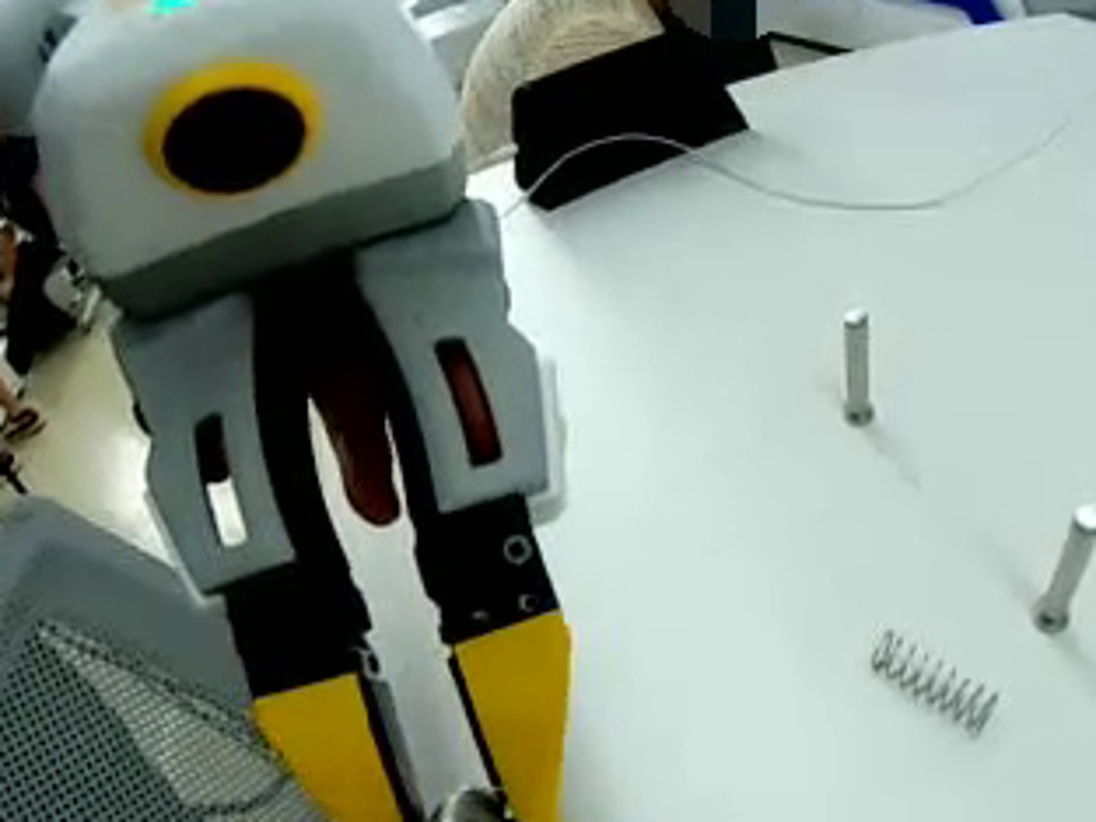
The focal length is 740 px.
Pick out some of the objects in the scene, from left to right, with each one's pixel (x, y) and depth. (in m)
black laptop: [586, 127]; 0.568 m
metal peg: [859, 404]; 0.309 m

